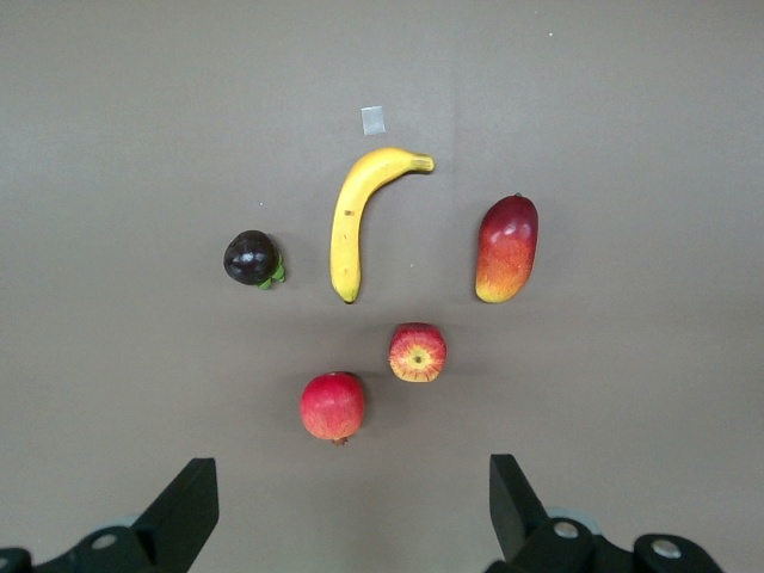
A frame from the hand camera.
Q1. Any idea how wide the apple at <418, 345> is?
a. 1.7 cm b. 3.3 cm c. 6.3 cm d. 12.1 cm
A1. c

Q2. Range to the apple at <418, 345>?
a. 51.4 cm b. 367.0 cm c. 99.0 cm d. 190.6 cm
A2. a

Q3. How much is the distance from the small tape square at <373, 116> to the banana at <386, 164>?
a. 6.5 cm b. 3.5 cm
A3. a

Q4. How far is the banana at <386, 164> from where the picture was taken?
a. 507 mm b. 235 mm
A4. a

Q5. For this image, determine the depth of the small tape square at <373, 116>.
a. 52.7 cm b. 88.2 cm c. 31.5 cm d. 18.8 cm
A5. a

